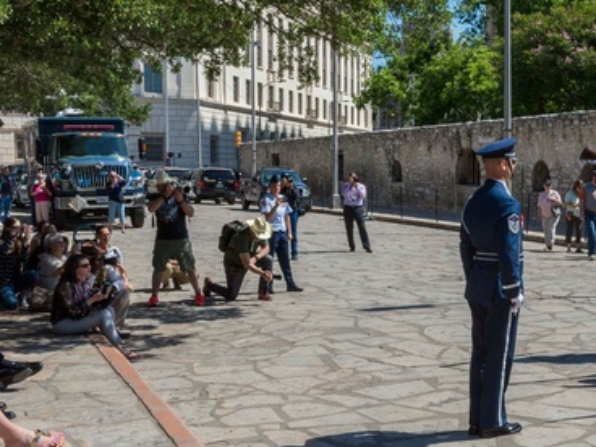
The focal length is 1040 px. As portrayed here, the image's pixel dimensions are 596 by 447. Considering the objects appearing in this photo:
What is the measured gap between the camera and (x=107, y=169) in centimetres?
2905

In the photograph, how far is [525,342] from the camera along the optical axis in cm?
1027

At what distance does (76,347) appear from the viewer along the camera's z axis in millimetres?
10622

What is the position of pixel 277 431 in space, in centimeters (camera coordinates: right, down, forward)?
(-13, 141, 712)

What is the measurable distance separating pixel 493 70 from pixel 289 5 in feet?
112

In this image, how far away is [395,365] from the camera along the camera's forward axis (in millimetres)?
9335

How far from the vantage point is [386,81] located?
2149 inches

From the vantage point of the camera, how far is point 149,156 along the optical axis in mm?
65399

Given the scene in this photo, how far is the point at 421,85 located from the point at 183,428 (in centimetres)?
4323

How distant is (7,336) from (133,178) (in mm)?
20736

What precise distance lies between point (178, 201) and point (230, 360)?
446 centimetres

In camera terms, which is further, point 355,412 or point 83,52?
point 83,52

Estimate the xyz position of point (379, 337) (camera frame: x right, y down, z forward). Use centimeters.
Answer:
(86, 119, 1085)

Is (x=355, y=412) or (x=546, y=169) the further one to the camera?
(x=546, y=169)

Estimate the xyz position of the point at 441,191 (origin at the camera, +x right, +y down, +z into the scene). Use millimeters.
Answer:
(5490, -1217, 39594)

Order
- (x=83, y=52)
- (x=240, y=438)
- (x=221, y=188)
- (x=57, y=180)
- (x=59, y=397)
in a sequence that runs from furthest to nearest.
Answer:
(x=221, y=188) > (x=57, y=180) > (x=83, y=52) > (x=59, y=397) > (x=240, y=438)

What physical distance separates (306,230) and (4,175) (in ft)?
42.1

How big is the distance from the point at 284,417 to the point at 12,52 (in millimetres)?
7811

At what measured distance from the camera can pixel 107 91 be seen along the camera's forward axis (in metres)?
23.9

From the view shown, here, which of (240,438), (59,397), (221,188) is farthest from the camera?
(221,188)

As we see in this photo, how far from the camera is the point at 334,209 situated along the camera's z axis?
40290 mm

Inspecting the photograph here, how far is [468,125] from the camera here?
3696cm
